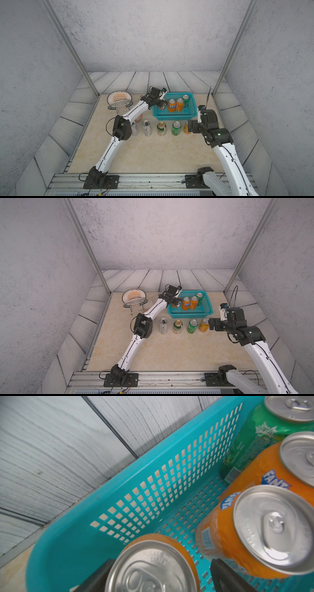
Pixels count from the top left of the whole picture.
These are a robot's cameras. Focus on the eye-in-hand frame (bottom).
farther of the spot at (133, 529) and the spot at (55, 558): The spot at (133, 529)
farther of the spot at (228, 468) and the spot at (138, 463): The spot at (228, 468)
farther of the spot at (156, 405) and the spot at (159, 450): The spot at (156, 405)
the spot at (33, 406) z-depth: 11 cm
